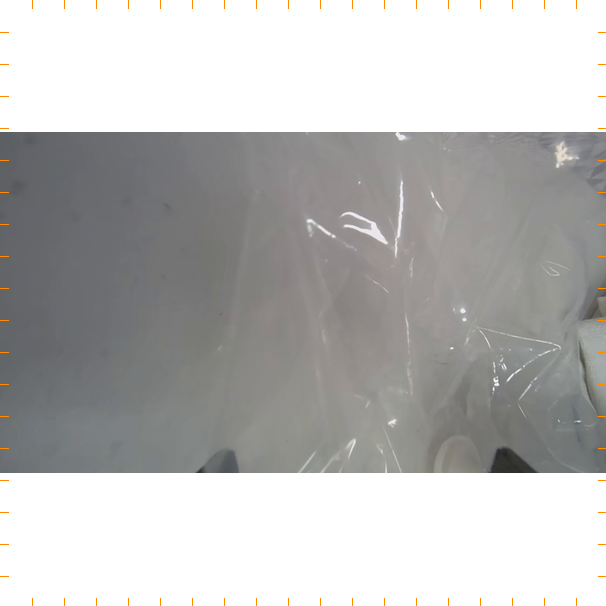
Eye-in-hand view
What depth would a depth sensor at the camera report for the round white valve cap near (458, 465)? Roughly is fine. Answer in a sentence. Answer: The depth is 241 mm.
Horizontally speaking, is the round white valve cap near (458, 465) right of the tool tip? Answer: Yep
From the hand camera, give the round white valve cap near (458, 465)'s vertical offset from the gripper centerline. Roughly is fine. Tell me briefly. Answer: 148 mm down.
